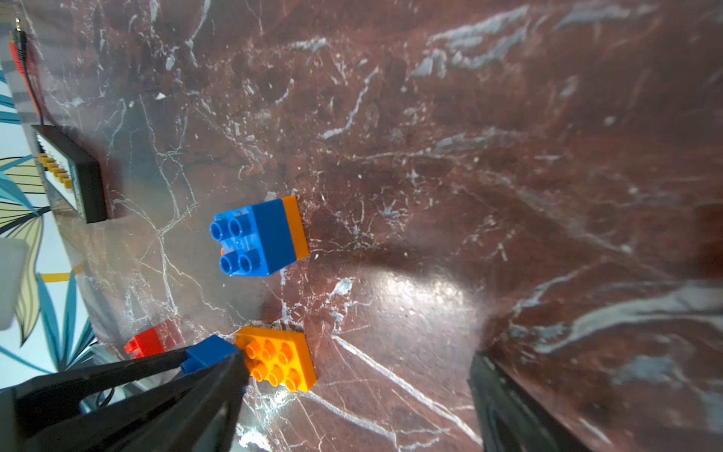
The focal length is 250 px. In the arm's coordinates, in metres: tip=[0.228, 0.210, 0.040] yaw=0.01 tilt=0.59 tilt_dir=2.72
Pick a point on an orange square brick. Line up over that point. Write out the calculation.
Orange square brick: pixel (277, 350)
Going straight down, the gripper lands at: (392, 320)
Offset right in the picture ~ -0.071 m
Offset up in the picture ~ -0.038 m
Picture right, in the arm's axes = (cos(yaw), sin(yaw)) = (cos(0.01), sin(0.01)) = (1.000, 0.010)
Picture up, in the arm's axes = (-sin(yaw), cos(yaw)) = (-0.010, 1.000)
Move = offset right * picture right + offset up * picture up = -0.071 * (1.000, 0.010) + (-0.038) * (-0.010, 1.000) = (-0.071, -0.039) m
Goal = tip + move = (0.228, 0.210) + (-0.071, -0.039) = (0.157, 0.171) m
Distance to move = sqrt((-0.071)**2 + (-0.039)**2) = 0.081 m
Lined up already (within 0.02 m)? 0.081 >= 0.02, so no
